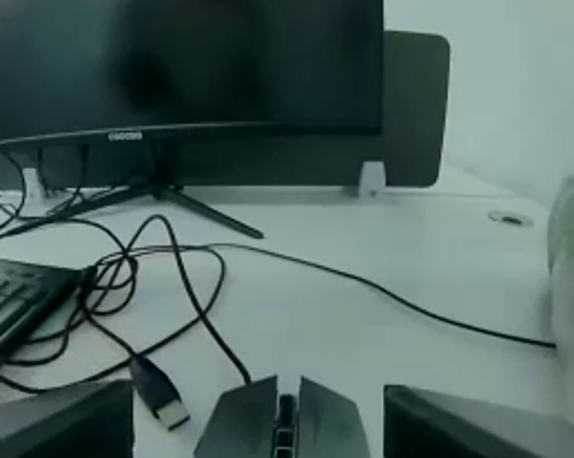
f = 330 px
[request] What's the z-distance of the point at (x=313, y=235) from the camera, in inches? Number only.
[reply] 15.3
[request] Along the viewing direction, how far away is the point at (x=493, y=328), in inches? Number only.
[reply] 9.1
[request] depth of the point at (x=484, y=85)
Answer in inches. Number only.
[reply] 29.5
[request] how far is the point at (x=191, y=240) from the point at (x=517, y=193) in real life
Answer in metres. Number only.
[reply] 0.666
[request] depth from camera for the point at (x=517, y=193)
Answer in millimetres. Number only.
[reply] 648
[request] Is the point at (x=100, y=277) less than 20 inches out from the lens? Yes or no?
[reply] yes
